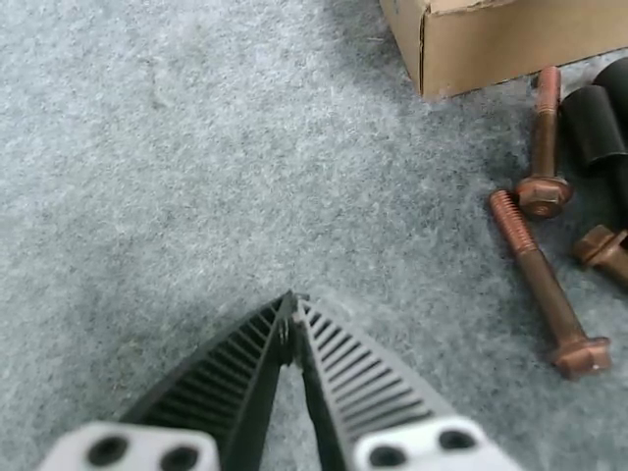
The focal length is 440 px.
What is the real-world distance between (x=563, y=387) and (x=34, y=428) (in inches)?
8.13

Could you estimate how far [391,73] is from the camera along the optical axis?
0.225 m

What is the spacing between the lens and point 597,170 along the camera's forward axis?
17.4cm

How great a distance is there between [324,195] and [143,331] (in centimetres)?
9.9

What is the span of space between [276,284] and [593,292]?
4.74 inches

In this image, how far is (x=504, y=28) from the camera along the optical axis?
176mm

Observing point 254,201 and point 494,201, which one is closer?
point 494,201

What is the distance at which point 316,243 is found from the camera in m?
0.193

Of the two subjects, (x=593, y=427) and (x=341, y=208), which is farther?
(x=341, y=208)

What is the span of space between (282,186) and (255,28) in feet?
0.374

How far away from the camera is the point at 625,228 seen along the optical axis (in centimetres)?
15.6

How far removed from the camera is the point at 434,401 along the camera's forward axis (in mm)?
84

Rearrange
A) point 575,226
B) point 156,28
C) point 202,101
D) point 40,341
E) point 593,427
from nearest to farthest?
point 593,427
point 575,226
point 40,341
point 202,101
point 156,28

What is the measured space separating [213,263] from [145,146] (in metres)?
0.086

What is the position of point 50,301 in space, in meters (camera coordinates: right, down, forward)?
(-0.125, 0.031, 0.211)

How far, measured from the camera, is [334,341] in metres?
0.106

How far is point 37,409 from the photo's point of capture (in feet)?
0.619

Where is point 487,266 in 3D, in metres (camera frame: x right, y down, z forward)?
(0.067, 0.012, 0.173)

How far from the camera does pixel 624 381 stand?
147 millimetres

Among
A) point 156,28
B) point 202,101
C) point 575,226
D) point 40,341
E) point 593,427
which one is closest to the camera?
point 593,427

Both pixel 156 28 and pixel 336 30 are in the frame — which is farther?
pixel 156 28

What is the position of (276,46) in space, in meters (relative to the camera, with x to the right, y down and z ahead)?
(-0.022, -0.107, 0.252)
